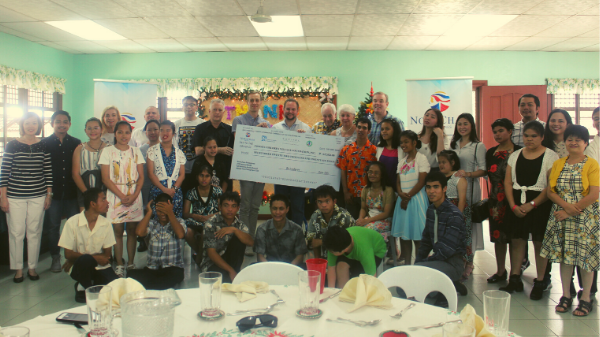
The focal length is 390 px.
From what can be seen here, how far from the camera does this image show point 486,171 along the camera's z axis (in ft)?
12.4

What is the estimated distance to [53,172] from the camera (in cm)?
415

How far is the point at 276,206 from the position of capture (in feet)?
10.5

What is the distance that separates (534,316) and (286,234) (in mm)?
2059

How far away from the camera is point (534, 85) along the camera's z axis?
7.56 metres

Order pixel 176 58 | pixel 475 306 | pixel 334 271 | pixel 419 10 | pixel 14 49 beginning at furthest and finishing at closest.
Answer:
pixel 176 58
pixel 14 49
pixel 419 10
pixel 475 306
pixel 334 271

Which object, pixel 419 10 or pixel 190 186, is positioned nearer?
pixel 190 186

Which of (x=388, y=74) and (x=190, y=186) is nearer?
(x=190, y=186)

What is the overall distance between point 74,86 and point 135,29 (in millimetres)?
2673

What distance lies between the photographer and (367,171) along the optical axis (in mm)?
3820

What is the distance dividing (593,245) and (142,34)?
6.66m

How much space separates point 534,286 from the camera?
345 centimetres

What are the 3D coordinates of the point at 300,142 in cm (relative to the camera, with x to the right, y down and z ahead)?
(1, -28, 422)

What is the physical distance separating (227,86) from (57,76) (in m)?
3.28

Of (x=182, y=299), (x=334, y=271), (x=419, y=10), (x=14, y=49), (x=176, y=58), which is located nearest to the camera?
(x=182, y=299)

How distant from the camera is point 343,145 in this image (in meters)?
4.20

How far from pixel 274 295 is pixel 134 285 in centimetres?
57

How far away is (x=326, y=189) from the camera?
10.7 ft

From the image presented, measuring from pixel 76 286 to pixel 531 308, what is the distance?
12.7ft

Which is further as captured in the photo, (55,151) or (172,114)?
(172,114)

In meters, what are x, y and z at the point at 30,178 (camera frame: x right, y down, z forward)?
(-2.70, 0.10, 3.89)

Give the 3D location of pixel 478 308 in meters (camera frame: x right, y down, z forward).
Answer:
(1.48, 1.16, 3.22)

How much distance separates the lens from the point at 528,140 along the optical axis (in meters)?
3.32
